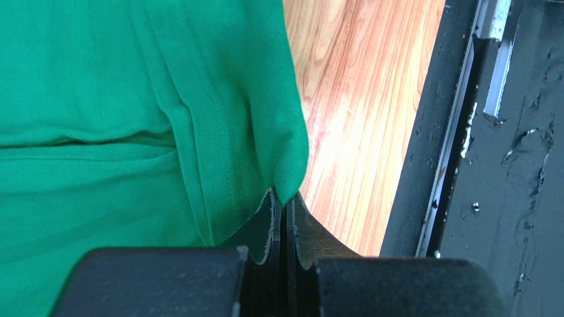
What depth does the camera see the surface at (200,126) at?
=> The depth is 15.2 centimeters.
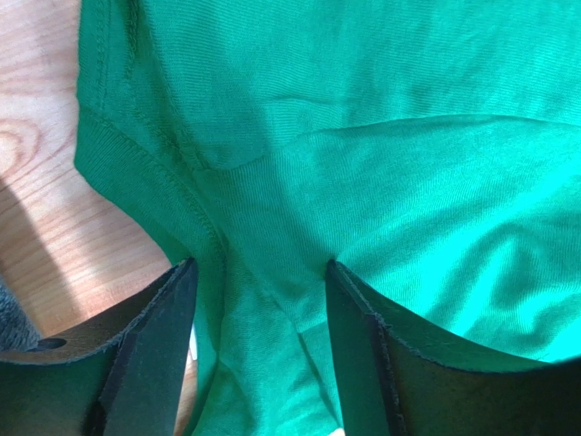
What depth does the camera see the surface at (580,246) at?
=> The depth is 15.8 centimeters.
